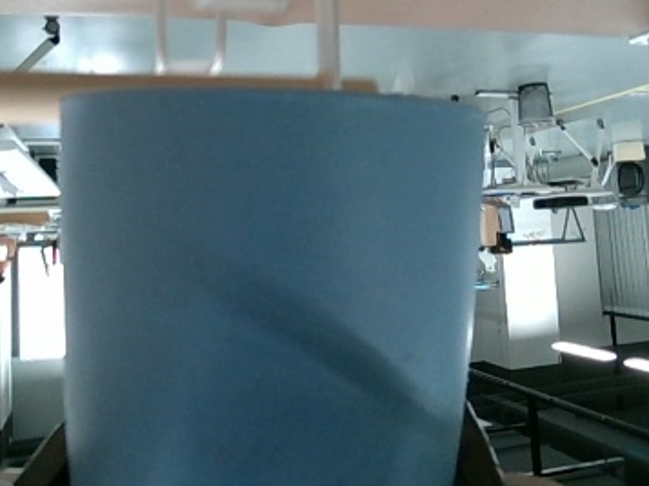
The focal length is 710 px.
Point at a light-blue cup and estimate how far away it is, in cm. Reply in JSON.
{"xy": [271, 244], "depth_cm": 10.8}
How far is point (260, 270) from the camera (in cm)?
10.8
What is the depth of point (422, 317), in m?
0.12
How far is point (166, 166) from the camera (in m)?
0.11
